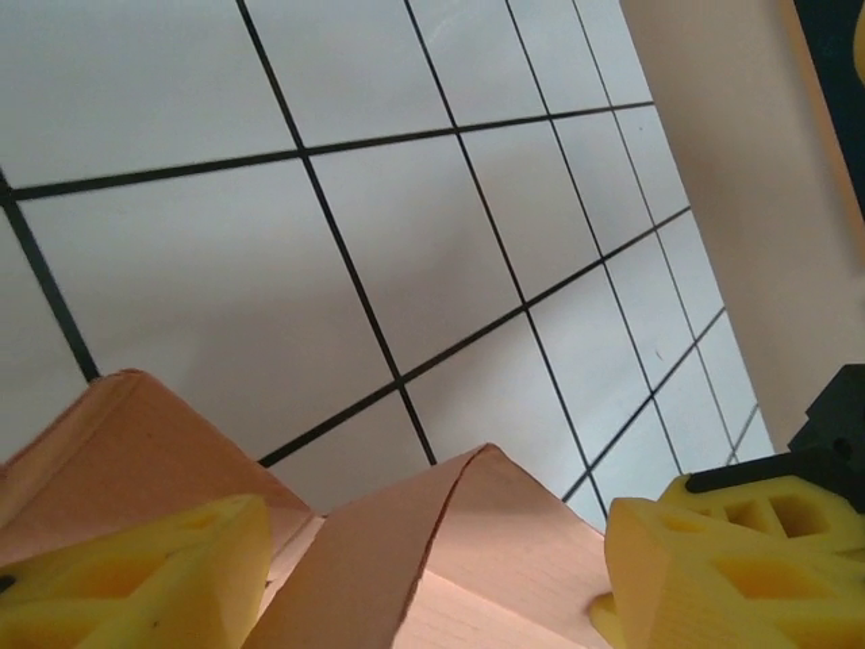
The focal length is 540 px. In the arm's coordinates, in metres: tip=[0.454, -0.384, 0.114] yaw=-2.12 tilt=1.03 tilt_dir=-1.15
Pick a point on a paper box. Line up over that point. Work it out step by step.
Paper box: pixel (500, 542)
Where the gripper would land: (214, 513)
Offset right in the image ≈ 0.028 m
Offset up in the image ≈ -0.005 m
Image right, in the arm's axes = (cos(yaw), sin(yaw)) = (cos(-2.12), sin(-2.12)) = (-0.522, -0.853)
Image up, in the arm's axes = (-sin(yaw), cos(yaw)) = (0.853, -0.522)
Move = offset right × image right + offset up × image up = 0.028 × (-0.522, -0.853) + (-0.005) × (0.853, -0.522) = (-0.019, -0.021) m
New position = tip + move = (0.454, -0.384) + (-0.019, -0.021) = (0.435, -0.405) m
Distance to move = √((-0.019)² + (-0.021)²) = 0.028 m
Lined up already (within 0.02 m)? 0.028 ≥ 0.02, so no
